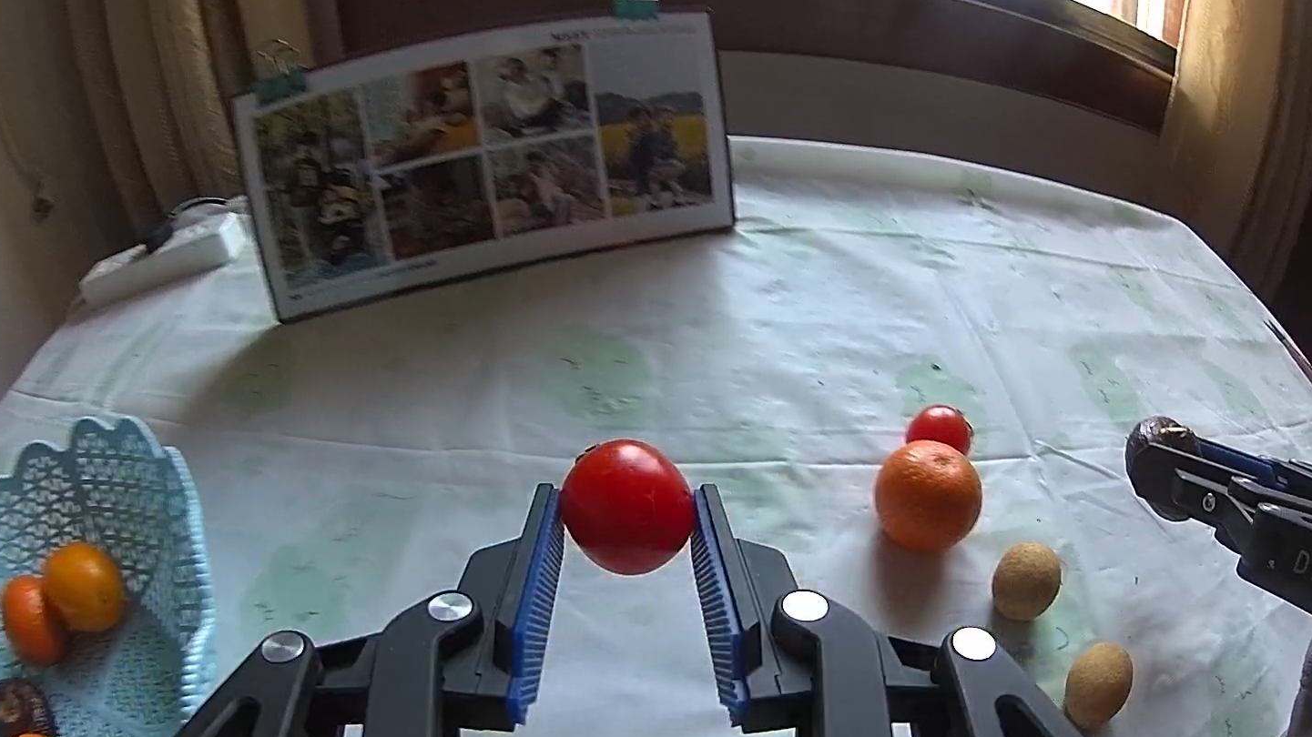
Please state which is smaller in reality, the small tan fruit at <1030, 572> or the orange at <929, 487>. small tan fruit
So in this shot, is the small tan fruit at <1030, 572> right or left of the tomato at <625, 499>? right
Determine if the orange at <929, 487> sits right or left of the tomato at <625, 499> in the picture. right
To reach where the orange at <929, 487> sits, must the tomato at <625, 499> move closer to the camera or farther from the camera? farther
Is the tomato at <625, 499> narrow enough to be grasped by fingers that can open only to 50mm? yes
